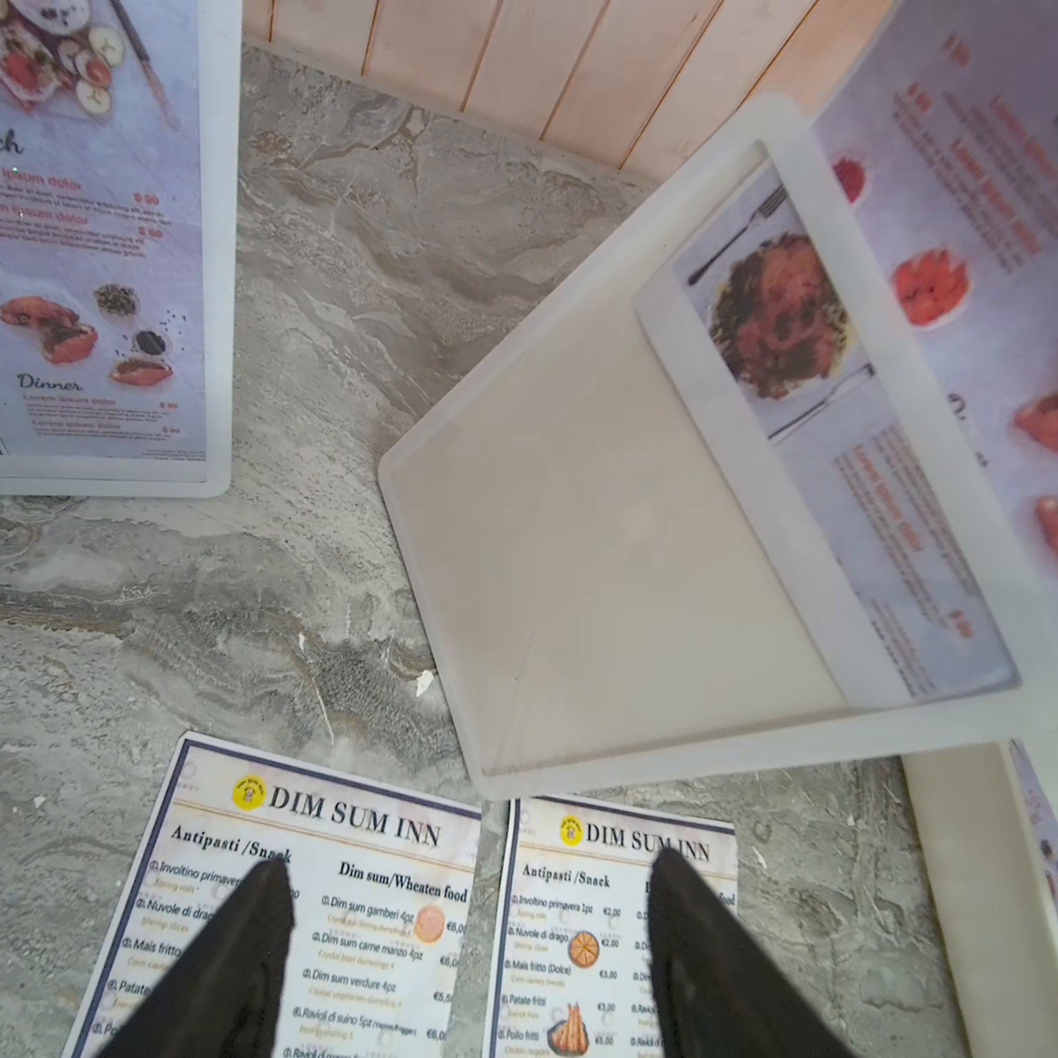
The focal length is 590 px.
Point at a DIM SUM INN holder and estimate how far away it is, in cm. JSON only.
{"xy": [633, 659], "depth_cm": 20.9}
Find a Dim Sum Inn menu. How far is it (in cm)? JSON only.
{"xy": [374, 846], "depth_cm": 25.9}
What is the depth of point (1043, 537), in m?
0.130
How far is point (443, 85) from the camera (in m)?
0.432
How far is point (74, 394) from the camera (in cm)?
21.6
